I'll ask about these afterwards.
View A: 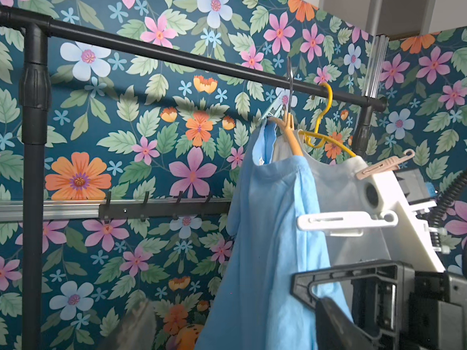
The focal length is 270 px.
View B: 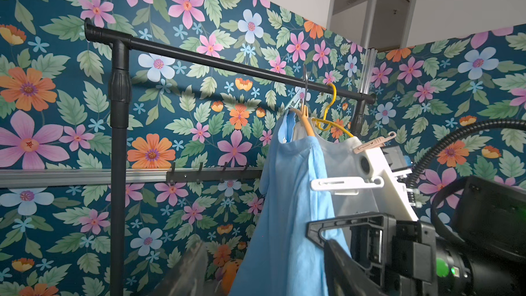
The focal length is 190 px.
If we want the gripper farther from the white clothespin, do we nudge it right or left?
Left.

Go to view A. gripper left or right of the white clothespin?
Left.

